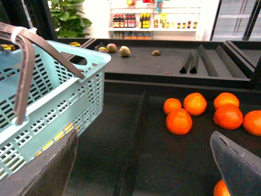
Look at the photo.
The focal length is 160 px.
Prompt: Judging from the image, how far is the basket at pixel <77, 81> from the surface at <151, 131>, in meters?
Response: 0.396 m

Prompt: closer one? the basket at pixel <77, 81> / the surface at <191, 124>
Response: the basket at pixel <77, 81>

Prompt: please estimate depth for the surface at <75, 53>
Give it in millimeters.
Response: 461 mm

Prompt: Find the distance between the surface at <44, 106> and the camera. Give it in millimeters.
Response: 267 mm

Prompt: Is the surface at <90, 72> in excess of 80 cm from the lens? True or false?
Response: false

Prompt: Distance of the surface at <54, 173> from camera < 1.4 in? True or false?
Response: false

